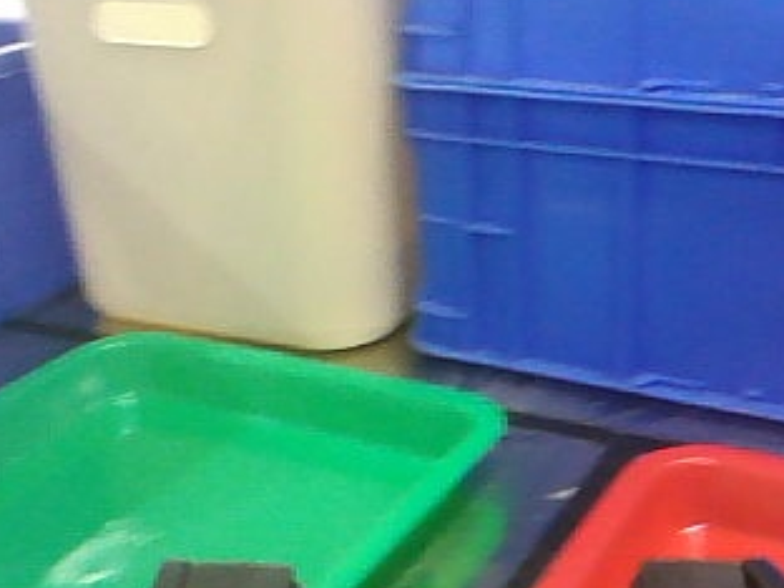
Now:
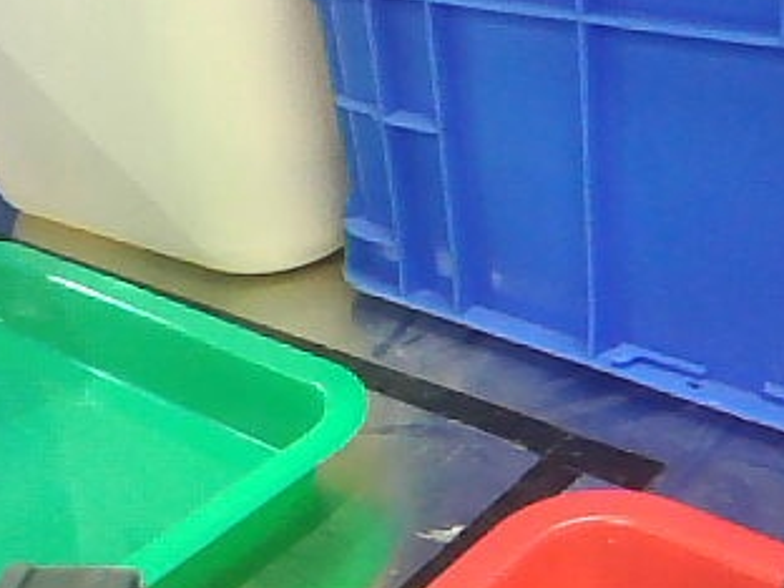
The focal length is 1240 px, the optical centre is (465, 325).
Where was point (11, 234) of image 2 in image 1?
[115, 334]
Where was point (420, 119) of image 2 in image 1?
[499, 226]
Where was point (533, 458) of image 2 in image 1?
[601, 447]
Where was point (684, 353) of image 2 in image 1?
[689, 374]
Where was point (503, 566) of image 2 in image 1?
[648, 488]
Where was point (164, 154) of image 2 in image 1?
[279, 261]
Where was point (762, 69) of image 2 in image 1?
[753, 185]
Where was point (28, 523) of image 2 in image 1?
[271, 512]
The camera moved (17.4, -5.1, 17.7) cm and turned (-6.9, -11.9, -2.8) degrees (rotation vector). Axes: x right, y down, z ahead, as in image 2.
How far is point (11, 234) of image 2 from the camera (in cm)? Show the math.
In image 1: (115, 334)
Lens distortion: small
With the camera's turn undone = (115, 334) rotated by (6.9, 11.9, 2.8) degrees = (384, 175)
Shift in x = 384 − 11 = 373 px
Pixels from centre = 384 − 465 = -81 px
Depth = (focal length × move right − pixels from centre × move ahead) ÷ shift = (1240 × 17.4 − (-81) × 17.7) ÷ 373 = (21576 − (-1433.7)) ÷ 373 = 23009.7 ÷ 373 = 61.7 cm
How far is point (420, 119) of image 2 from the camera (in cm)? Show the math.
In image 1: (499, 226)
Lens distortion: small
With the camera's turn undone = (499, 226) rotated by (6.9, 11.9, 2.8) degrees = (774, 76)
Shift in x = 774 − 420 = 354 px
Pixels from centre = 774 − 465 = 309 px
Depth = (focal length × move right − pixels from centre × move ahead) ÷ shift = (1240 × 17.4 − 309 × 17.7) ÷ 354 = (21576 − 5469.3) ÷ 354 = 16106.7 ÷ 354 = 45.5 cm
